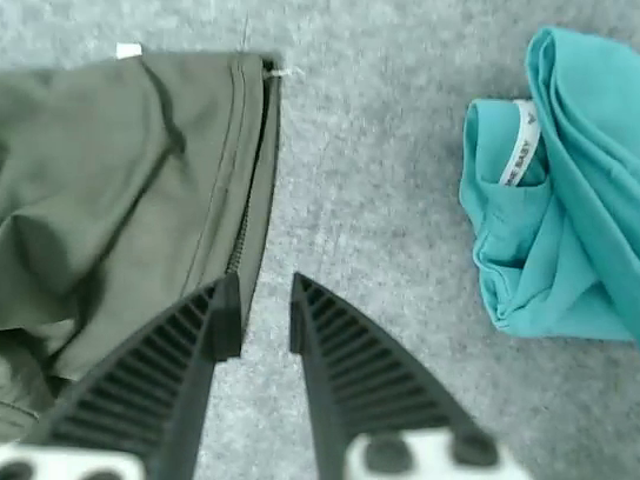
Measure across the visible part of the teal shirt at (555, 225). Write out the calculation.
Actual span ≈ 13.9 cm
Edges: (555, 28), (555, 334)
Apparent span = 334 - 28 = 306 px
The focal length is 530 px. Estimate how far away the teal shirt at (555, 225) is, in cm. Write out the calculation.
Depth = focal length × actual span / apparent span = 530 × 13.9 / 306 = 24.1 cm
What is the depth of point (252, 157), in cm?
27.9
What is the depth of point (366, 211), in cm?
27.7
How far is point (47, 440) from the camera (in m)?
0.079
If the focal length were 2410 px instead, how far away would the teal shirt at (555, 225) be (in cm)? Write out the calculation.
Depth = focal length × actual span / apparent span = 2410 × 13.9 / 306 = 109.5 cm
